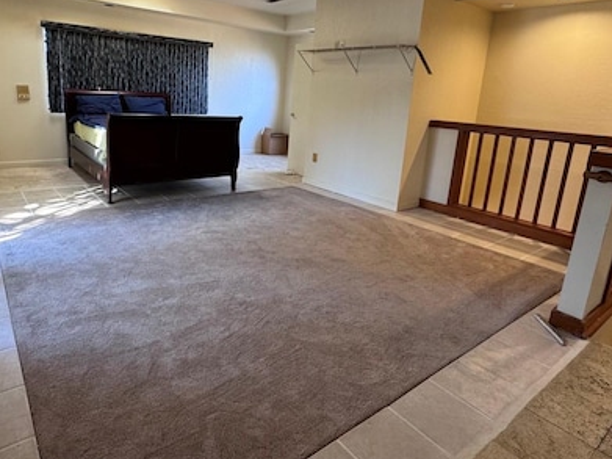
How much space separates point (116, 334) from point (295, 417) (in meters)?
0.94

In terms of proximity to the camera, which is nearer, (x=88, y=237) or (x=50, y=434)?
(x=50, y=434)

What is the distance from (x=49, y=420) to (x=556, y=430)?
1.85m

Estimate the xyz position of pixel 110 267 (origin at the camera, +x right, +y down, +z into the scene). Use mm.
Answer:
(-1284, 232, 2557)

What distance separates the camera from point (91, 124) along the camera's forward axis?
4323 mm

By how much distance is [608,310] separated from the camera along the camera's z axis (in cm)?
254

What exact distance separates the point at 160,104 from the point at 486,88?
4.34m

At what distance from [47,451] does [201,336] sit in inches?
30.3

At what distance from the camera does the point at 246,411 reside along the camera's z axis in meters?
1.60

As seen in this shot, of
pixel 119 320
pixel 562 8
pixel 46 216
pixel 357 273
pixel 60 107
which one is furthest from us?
pixel 60 107

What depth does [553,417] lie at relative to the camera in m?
1.79

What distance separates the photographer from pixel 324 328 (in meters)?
2.17

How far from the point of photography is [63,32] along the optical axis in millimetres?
4809

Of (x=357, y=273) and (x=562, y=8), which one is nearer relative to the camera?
(x=357, y=273)

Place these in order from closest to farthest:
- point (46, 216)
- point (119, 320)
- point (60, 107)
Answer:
point (119, 320), point (46, 216), point (60, 107)

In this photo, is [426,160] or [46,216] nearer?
[46,216]

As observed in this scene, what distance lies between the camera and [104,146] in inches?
151

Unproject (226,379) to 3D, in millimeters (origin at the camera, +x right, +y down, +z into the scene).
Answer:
(-344, 606, 1737)

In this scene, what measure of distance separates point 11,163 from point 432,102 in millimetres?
5333

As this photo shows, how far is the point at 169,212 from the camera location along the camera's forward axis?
147 inches

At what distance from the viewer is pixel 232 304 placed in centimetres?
229

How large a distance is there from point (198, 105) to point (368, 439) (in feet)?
19.6

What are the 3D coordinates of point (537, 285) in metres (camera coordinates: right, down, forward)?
(1.48, 0.34, 2.90)
